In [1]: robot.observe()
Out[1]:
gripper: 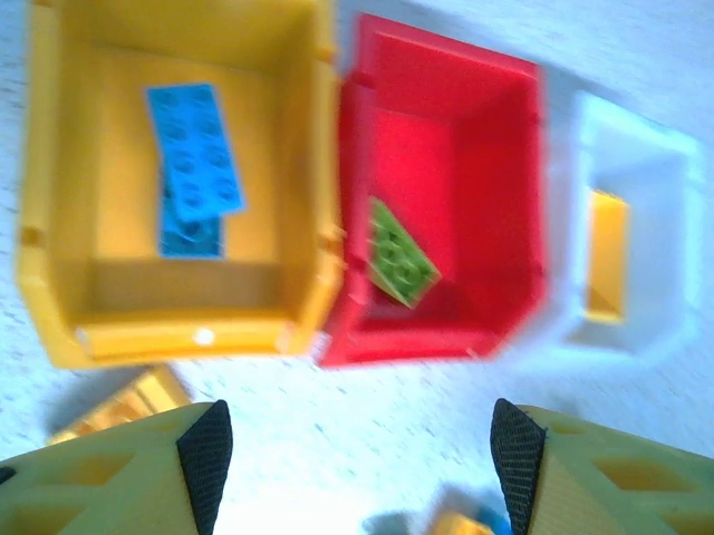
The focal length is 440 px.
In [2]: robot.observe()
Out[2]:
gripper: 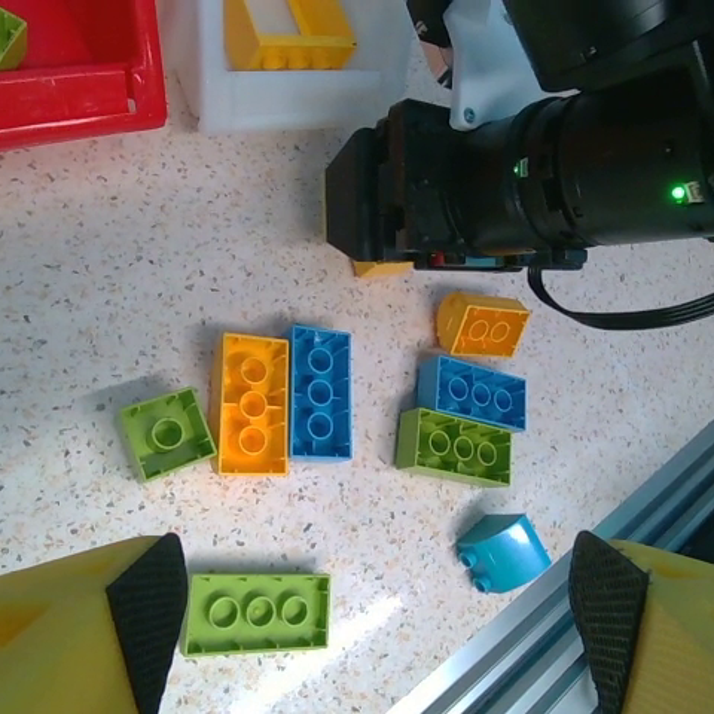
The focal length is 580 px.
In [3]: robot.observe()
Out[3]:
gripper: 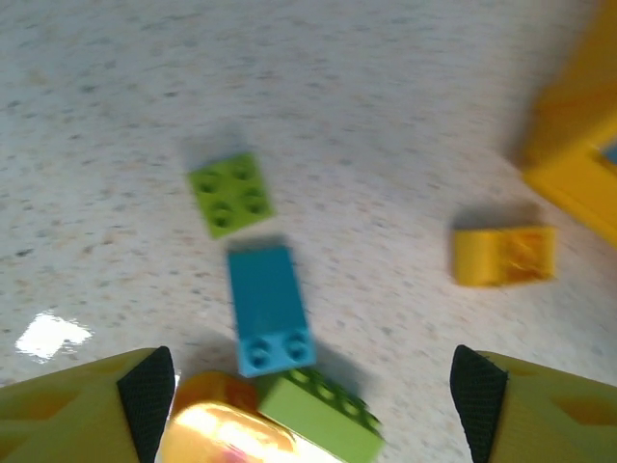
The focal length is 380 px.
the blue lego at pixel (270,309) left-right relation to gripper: left
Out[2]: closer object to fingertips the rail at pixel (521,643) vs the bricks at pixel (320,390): the bricks
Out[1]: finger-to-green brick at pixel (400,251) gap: 184 millimetres
